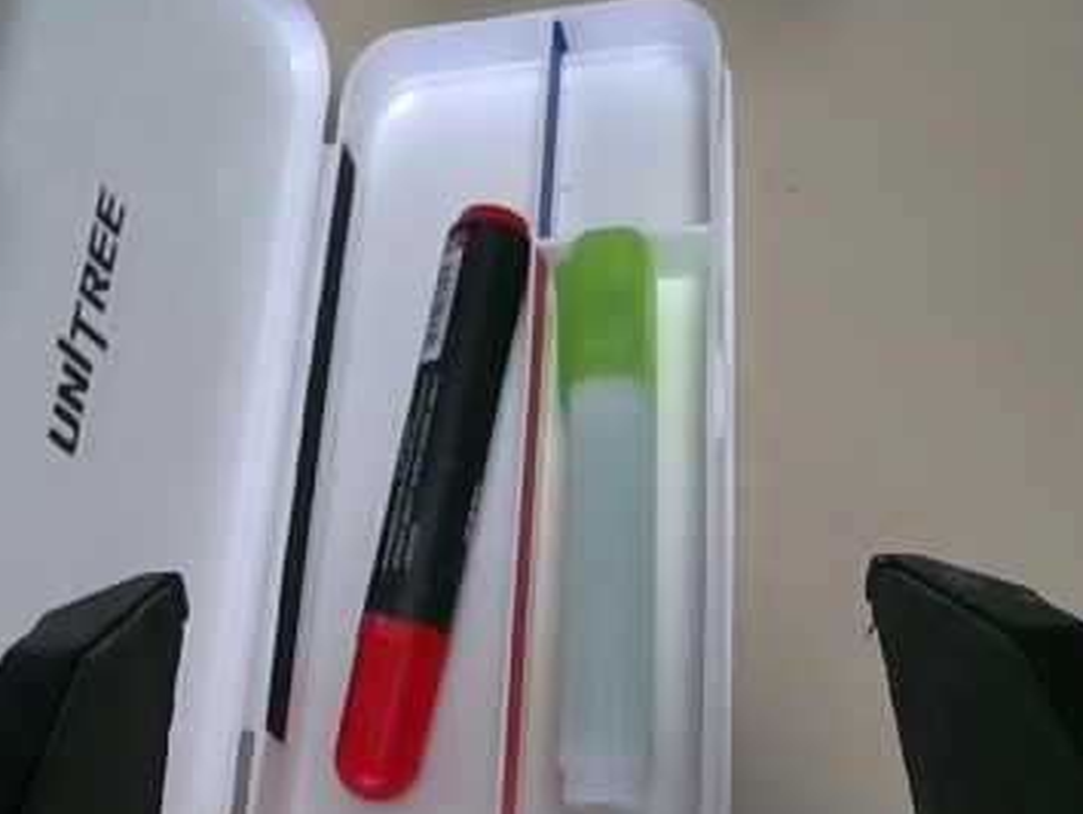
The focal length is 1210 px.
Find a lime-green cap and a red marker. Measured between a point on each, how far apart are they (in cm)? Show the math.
Lime-green cap: pixel (604, 286), depth ≈ 23.7 cm
Red marker: pixel (487, 246), depth ≈ 25.2 cm
Gap across the image ≈ 2.5 cm
Depth gap = 25.2 − 23.7 = 1.5 cm
Total distance = √(gap across the image² + depth gap²) = √(2.5² + 1.5²) = 2.9 cm
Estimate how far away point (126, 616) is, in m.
0.11
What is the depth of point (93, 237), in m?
0.23
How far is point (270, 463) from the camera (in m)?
0.25
